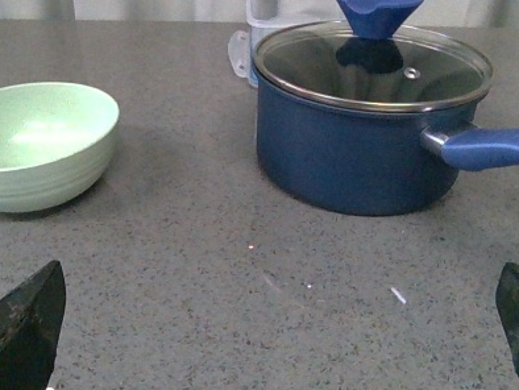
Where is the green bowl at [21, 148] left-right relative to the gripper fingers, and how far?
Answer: left: 176 mm
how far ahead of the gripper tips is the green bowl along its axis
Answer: roughly 294 mm
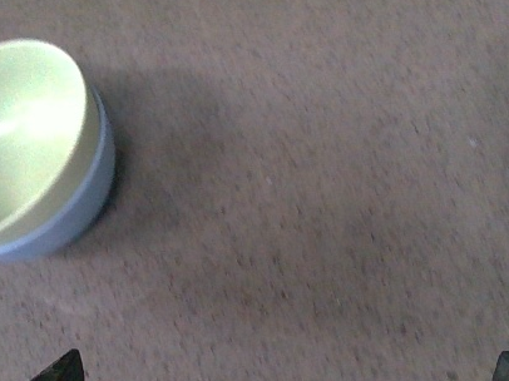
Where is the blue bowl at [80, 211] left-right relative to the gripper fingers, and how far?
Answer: left: 97 mm
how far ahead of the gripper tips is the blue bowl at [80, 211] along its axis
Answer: roughly 180 mm
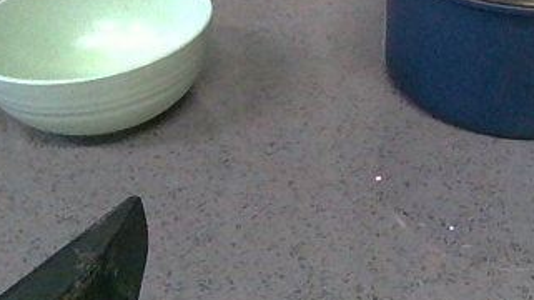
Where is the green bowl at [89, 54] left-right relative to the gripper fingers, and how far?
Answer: left: 178 mm
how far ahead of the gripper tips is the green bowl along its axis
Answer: roughly 293 mm
